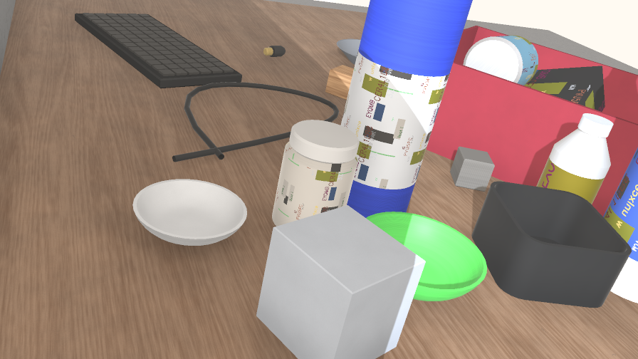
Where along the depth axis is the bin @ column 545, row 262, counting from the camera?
Maybe 19.4 inches.

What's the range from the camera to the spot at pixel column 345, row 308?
The depth is 13.8 inches.

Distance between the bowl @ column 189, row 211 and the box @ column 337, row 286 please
Straight line: 8.5 inches.

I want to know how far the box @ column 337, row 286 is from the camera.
Depth: 13.8 inches.

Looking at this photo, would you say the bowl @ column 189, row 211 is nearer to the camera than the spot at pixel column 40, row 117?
Yes

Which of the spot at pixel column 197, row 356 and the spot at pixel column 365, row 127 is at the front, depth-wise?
the spot at pixel column 197, row 356

